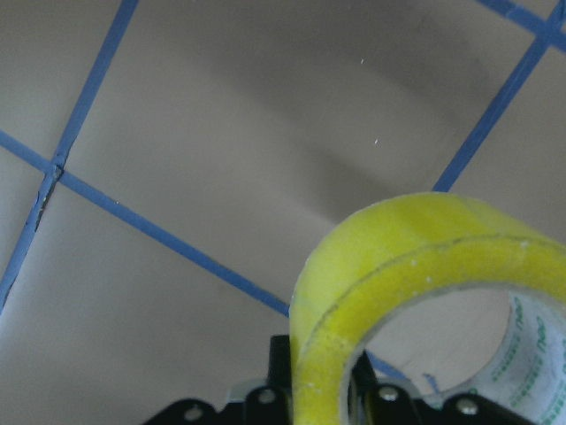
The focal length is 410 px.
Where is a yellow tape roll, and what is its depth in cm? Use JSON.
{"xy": [403, 248], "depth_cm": 12.6}
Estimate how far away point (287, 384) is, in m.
0.123
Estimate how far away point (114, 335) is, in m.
0.321
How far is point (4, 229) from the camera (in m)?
0.311
